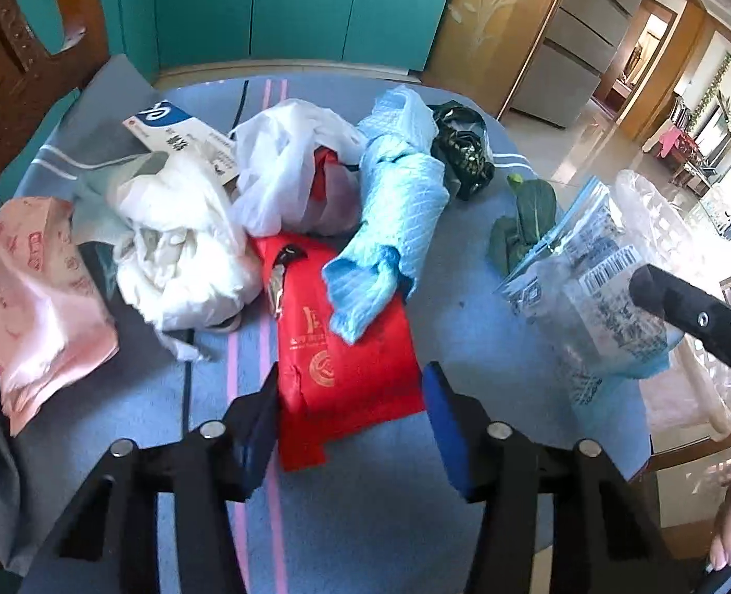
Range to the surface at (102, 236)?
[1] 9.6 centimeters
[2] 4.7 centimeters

1

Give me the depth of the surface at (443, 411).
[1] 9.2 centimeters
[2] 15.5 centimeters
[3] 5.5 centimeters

1

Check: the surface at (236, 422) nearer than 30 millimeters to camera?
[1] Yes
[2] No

2

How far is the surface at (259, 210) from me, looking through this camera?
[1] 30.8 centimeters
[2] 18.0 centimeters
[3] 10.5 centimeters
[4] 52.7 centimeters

3

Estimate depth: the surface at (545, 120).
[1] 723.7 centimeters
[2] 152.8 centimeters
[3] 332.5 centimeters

2

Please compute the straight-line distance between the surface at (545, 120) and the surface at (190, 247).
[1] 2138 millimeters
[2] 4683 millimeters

1

